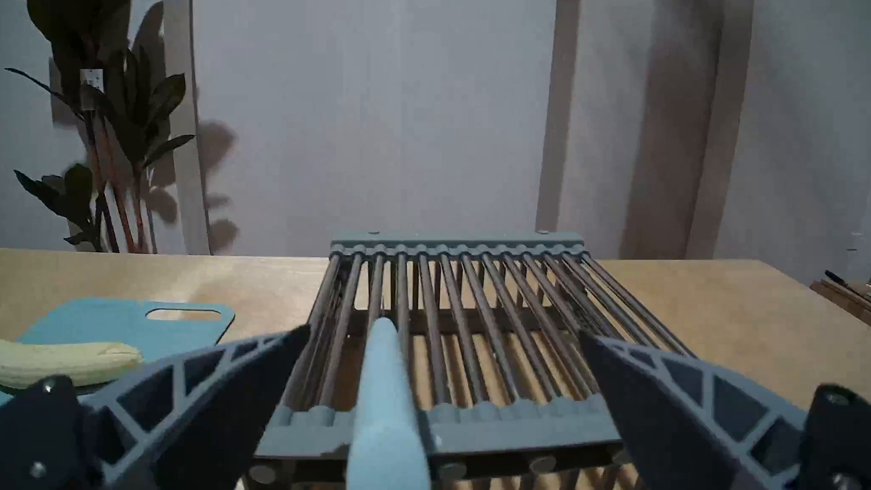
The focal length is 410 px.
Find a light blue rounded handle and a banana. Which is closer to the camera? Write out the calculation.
Light blue rounded handle: at (387, 447), depth ≈ 9.0 cm
Banana: at (62, 361), depth ≈ 24.4 cm
Comparison: 9.0 < 24.4
Closer to the camera: light blue rounded handle
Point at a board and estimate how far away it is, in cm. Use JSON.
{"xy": [94, 325], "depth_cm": 33.0}
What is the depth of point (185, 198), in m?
1.452
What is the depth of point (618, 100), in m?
1.599
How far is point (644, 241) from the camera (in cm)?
178.5
